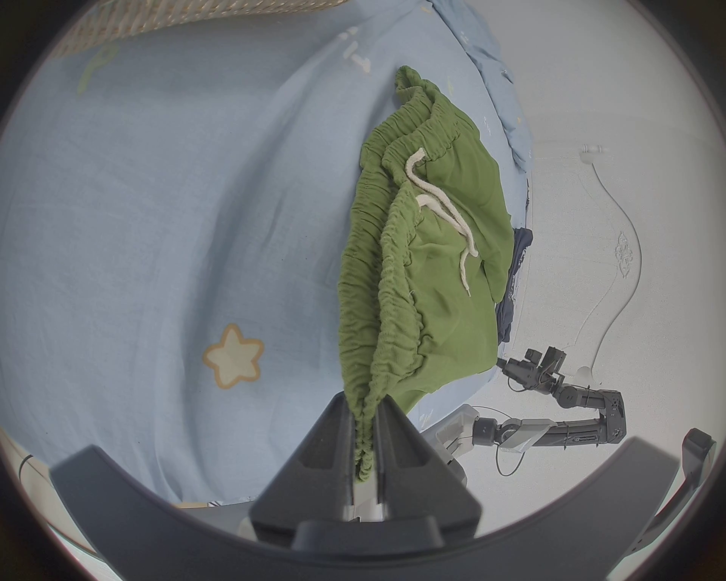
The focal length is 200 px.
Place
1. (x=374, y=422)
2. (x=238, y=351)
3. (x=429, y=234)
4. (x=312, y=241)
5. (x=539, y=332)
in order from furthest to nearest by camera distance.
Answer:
1. (x=539, y=332)
2. (x=429, y=234)
3. (x=312, y=241)
4. (x=238, y=351)
5. (x=374, y=422)

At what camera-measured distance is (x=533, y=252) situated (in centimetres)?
80.3

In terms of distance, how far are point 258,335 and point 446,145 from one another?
0.652ft

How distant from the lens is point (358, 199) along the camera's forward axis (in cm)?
12.0

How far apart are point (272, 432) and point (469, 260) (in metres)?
0.246

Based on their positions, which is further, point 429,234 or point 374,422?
point 429,234

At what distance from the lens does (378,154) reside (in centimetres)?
12.6

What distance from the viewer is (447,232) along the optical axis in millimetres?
165

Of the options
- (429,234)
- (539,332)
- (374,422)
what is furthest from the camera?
(539,332)

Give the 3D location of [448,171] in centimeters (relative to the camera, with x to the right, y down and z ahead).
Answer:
(7.5, -10.6, 14.9)

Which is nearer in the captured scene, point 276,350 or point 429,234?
point 276,350

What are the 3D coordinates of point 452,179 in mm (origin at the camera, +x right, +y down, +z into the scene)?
(83, -103, 158)

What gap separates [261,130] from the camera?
0.252 ft

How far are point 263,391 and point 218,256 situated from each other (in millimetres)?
83

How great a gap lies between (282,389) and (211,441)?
59 mm

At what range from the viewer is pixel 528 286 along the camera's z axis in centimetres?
79.8

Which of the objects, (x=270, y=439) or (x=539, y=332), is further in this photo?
(x=539, y=332)

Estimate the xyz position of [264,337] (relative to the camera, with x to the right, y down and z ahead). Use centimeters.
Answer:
(-5.7, 2.7, 10.3)

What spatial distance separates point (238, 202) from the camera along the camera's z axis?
8.0 centimetres

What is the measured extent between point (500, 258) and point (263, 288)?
0.270m

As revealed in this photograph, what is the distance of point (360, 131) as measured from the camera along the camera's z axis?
0.120 meters

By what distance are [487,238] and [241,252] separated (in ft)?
0.813

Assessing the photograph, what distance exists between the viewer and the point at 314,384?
13.1 cm
